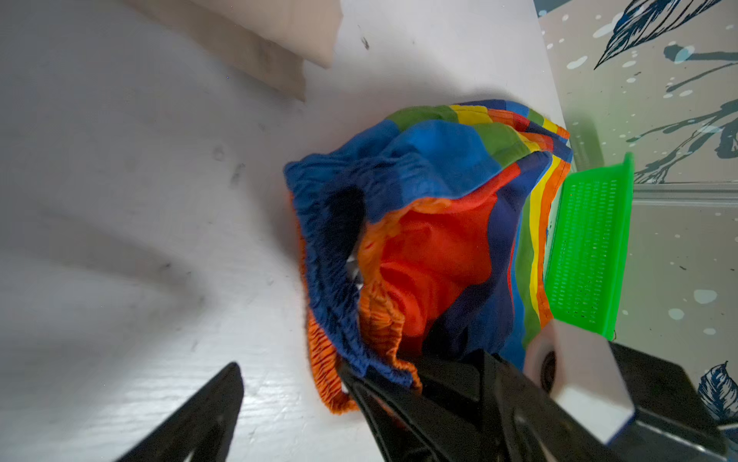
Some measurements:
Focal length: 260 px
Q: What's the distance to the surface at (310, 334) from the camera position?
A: 148 millimetres.
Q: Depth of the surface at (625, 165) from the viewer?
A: 453 millimetres.
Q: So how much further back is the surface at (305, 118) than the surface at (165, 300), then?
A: 32 millimetres.
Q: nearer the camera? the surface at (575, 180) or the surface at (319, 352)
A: The surface at (319, 352).
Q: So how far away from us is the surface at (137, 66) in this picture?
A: 91 millimetres.
